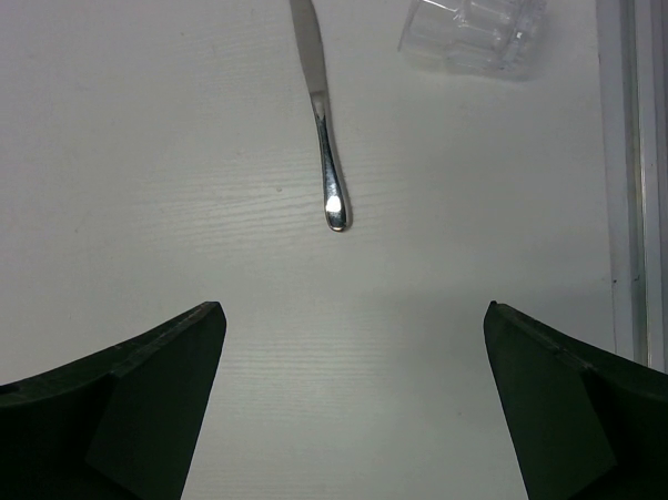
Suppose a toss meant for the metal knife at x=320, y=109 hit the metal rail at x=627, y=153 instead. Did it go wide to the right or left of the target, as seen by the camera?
right
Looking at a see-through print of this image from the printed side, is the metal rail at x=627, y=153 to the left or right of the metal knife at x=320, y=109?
right
